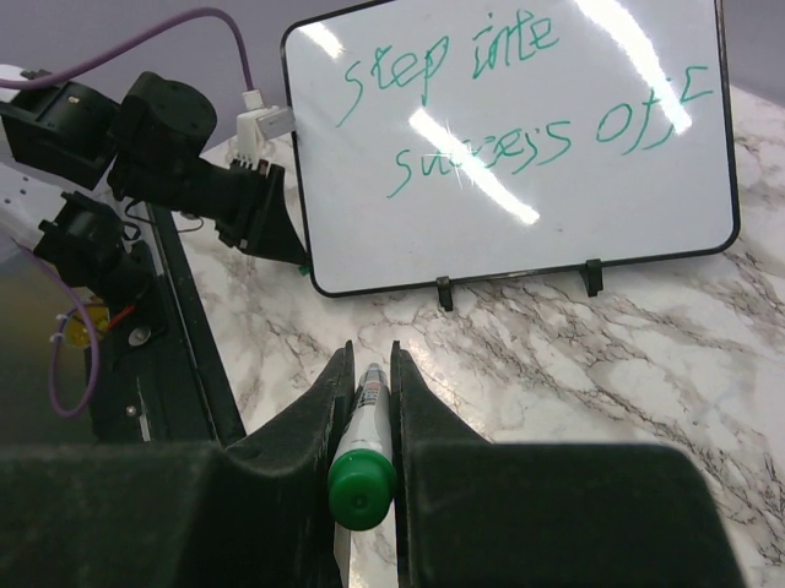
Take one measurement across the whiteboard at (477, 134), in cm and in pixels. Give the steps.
Actual size ≈ 41.8 cm
Edges: (296, 155), (729, 107)
Size in pixels = √((729 - 296)² + (155 - 107)²) = 436 px
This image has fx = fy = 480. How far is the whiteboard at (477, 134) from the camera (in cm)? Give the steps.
Depth = focal length × actual size / size in pixels = 480 × 41.8 / 436 = 46.0 cm
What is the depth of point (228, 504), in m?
0.045
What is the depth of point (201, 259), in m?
0.663
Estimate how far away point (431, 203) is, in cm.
49.6
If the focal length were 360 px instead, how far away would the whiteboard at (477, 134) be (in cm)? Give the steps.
Depth = focal length × actual size / size in pixels = 360 × 41.8 / 436 = 34.5 cm
